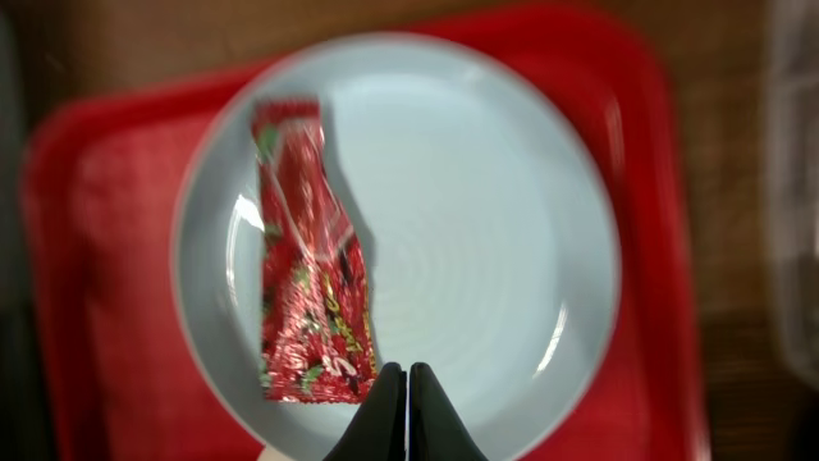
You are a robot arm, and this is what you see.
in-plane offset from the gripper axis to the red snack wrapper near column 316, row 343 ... 4.0 centimetres to the left / 5.3 centimetres down.
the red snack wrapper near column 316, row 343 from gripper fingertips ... 10.0 centimetres.
